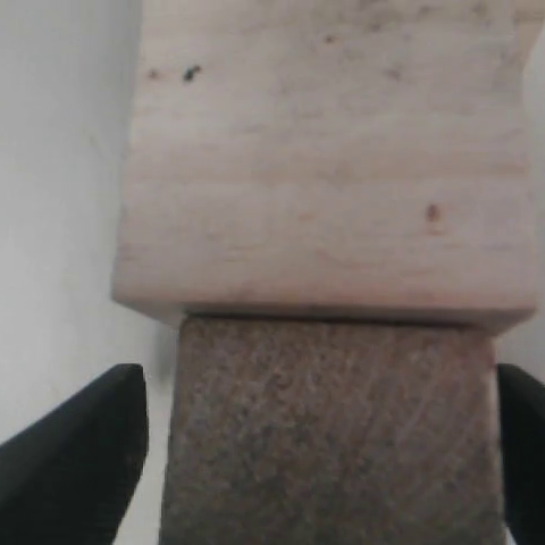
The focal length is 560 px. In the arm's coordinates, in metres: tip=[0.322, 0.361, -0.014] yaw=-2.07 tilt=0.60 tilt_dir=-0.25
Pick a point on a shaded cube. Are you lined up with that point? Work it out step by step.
Shaded cube: pixel (327, 443)
Where the gripper would land, going straight down: (321, 407)
Gap right in the picture ≈ 0.008 m
Gap up in the picture ≈ -0.002 m
Picture right, in the arm's axes = (cos(yaw), sin(yaw)) = (cos(-2.07), sin(-2.07)) = (-0.479, -0.878)
Picture up, in the arm's axes = (-sin(yaw), cos(yaw)) = (0.878, -0.479)
Move = gap right × picture right + gap up × picture up = 0.008 × (-0.479, -0.878) + (-0.002) × (0.878, -0.479) = (-0.006, -0.006) m
Target = tip + move = (0.322, 0.361) + (-0.006, -0.006) = (0.316, 0.355) m
Length of the move = √((-0.006)² + (-0.006)²) = 0.008 m
Lined up (within 0.02 m)? 0.008 < 0.02, so yes
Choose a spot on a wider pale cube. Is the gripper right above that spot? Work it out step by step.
Wider pale cube: pixel (327, 170)
Where the gripper would land, going straight down: (321, 407)
Gap right in the picture ≈ 0.008 m
Gap up in the picture ≈ 0.033 m
Picture right, in the arm's axes = (cos(yaw), sin(yaw)) = (cos(-2.07), sin(-2.07)) = (-0.479, -0.878)
Picture up, in the arm's axes = (-sin(yaw), cos(yaw)) = (0.878, -0.479)
Move = gap right × picture right + gap up × picture up = 0.008 × (-0.479, -0.878) + 0.033 × (0.878, -0.479) = (0.025, -0.023) m
Target = tip + move = (0.322, 0.361) + (0.025, -0.023) = (0.347, 0.338) m
Length of the move = √(0.025² + (-0.023)²) = 0.034 m
Lined up (within 0.02 m)? 0.034 ≥ 0.02, so no
